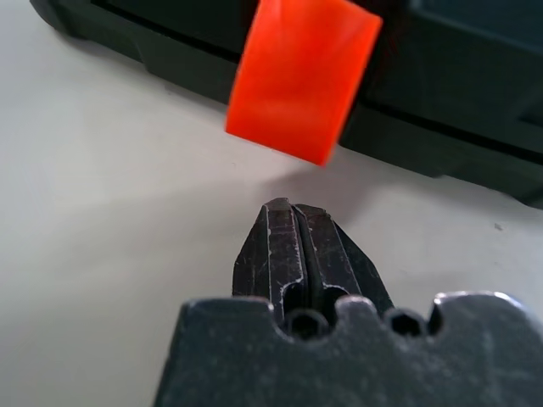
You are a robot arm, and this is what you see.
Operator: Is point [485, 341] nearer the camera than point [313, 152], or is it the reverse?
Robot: point [485, 341]
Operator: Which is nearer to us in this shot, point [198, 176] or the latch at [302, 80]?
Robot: the latch at [302, 80]
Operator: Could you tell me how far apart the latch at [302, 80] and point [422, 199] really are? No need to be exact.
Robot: 7 cm
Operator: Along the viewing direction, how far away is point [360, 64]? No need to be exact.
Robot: 7 cm
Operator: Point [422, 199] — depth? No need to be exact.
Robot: 12 cm
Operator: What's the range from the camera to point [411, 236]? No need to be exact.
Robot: 12 cm
